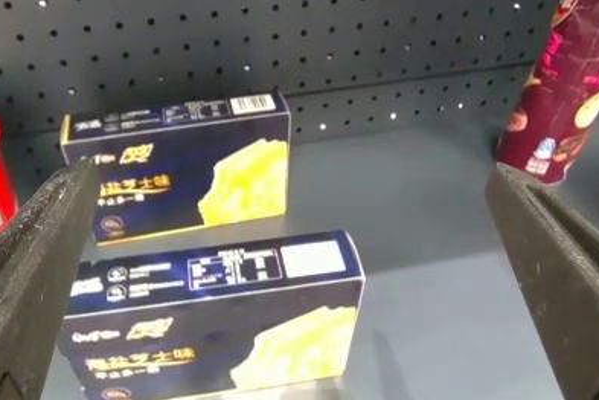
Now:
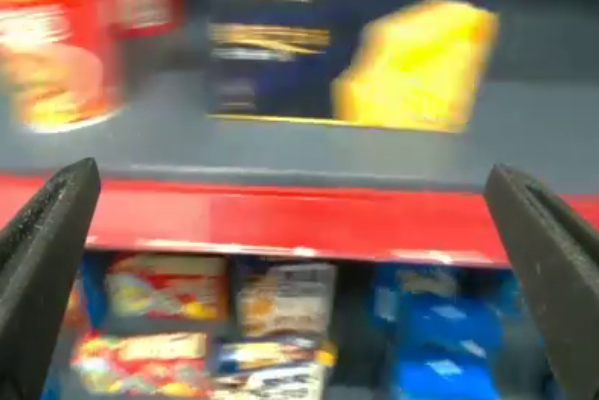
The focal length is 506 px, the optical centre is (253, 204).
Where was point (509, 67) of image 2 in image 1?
[376, 251]
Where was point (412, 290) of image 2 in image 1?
hidden
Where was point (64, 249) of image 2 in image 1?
on the gripper
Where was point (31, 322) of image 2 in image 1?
on the gripper
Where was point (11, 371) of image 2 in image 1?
on the gripper
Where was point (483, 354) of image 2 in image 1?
out of view
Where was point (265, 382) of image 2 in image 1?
out of view
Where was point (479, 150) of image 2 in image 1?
[362, 398]
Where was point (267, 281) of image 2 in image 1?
out of view
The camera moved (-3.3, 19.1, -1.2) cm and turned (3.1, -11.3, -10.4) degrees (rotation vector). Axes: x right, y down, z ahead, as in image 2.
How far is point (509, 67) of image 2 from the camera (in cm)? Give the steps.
In image 1: (376, 251)
Lens distortion: small
Corrected for the turn = (376, 251) rotated by (-3.1, 11.3, 10.4) degrees = (475, 316)
Shift in y = 316 - 67 = 249 px
Pixels from centre = 316 - 204 = 112 px
Depth = (focal length * move down - pixels from centre * move ahead) / shift = (506 * 19.1 - 112 * (-1.2)) / 249 = (9664.6 - (-134.4)) / 249 = 9799 / 249 = 39.4 cm
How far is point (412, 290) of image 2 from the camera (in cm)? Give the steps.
In image 1: hidden, so can't triangulate
Depth by eye: about 59.5 cm
